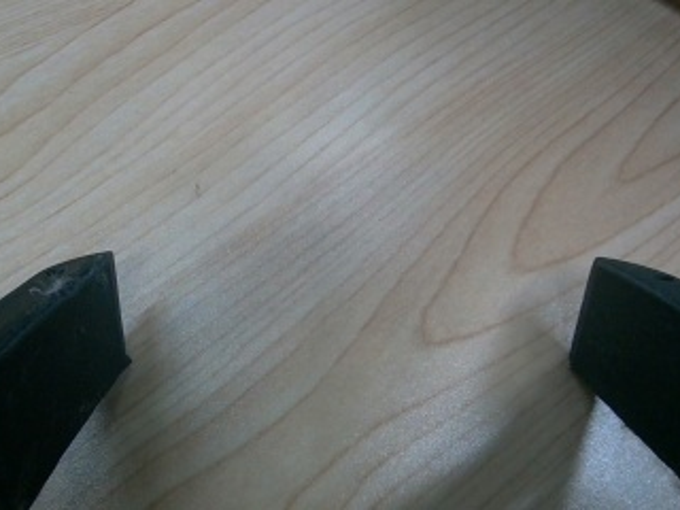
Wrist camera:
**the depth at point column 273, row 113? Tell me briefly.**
12.1 cm from the camera.

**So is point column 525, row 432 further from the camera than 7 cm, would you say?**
Yes.

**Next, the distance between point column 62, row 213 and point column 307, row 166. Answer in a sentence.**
I get 6.0 cm.

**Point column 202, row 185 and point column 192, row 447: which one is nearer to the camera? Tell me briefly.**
Going with point column 192, row 447.

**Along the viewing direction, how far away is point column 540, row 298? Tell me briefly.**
About 10.5 cm.

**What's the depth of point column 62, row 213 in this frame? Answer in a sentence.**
Its depth is about 10.5 cm.

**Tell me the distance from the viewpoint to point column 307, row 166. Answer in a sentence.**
Point column 307, row 166 sits about 11.5 cm away.

